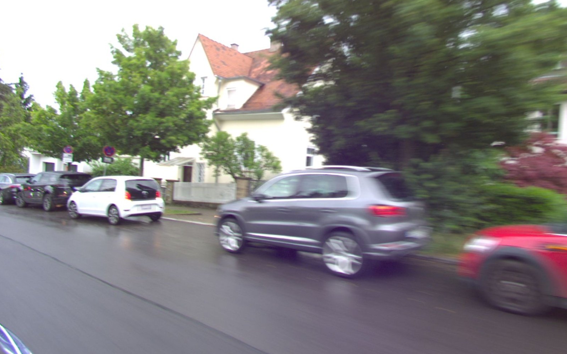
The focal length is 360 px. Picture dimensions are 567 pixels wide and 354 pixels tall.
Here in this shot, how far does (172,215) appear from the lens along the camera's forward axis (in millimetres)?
14563

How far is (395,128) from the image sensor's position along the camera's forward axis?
7.15 meters

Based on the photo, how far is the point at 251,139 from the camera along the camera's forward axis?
2009cm

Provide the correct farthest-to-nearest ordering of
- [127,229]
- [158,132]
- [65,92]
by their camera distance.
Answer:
[65,92] > [158,132] > [127,229]

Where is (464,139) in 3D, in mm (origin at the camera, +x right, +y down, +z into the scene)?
(4037, -822, 7786)

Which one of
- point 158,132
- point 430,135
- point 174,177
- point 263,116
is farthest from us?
point 174,177

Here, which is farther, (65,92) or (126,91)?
(65,92)

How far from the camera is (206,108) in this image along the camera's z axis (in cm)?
1640

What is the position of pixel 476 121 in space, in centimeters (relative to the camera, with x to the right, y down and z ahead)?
(387, -108, 695)

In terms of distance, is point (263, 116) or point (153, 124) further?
point (263, 116)

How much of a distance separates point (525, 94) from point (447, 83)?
126 centimetres

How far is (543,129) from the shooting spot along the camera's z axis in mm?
6810

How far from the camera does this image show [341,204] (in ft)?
17.7

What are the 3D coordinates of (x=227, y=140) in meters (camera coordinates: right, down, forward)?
(-2.51, -1.62, 16.08)

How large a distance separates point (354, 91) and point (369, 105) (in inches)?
36.7

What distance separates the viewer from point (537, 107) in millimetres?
5744

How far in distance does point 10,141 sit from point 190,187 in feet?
79.6

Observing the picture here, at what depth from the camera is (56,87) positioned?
2070 cm

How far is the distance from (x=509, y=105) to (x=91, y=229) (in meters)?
11.9

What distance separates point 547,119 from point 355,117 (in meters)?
4.05

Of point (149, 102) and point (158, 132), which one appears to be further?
point (158, 132)

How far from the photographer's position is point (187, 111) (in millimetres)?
15294

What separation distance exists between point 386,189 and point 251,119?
15.4 meters
